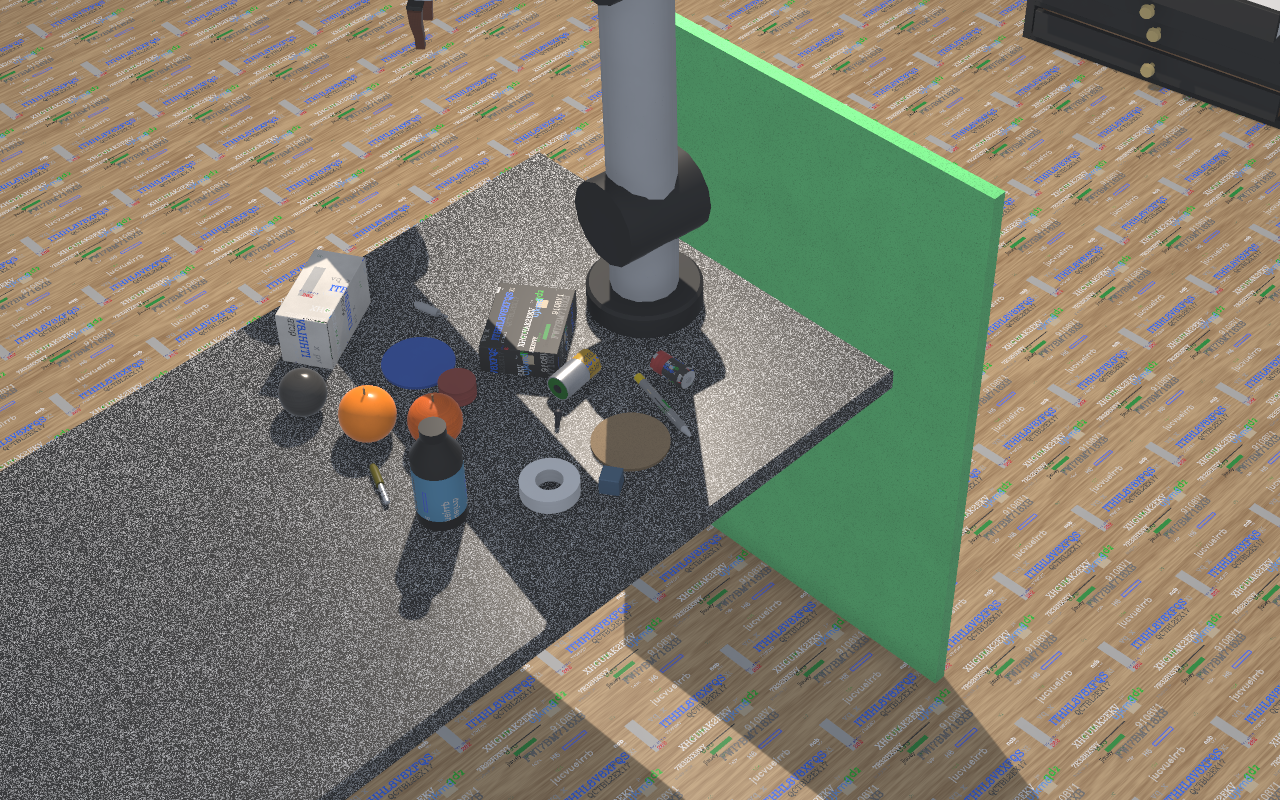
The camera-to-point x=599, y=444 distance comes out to 2.42 meters.
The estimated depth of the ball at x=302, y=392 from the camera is 2.43 meters.
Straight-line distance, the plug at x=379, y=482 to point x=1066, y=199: 1.89 meters.
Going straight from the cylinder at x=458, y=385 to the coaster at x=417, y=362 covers 0.08 meters.
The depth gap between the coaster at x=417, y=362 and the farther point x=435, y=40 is 1.75 meters.
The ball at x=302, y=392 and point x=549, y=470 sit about 0.30 meters from each other.
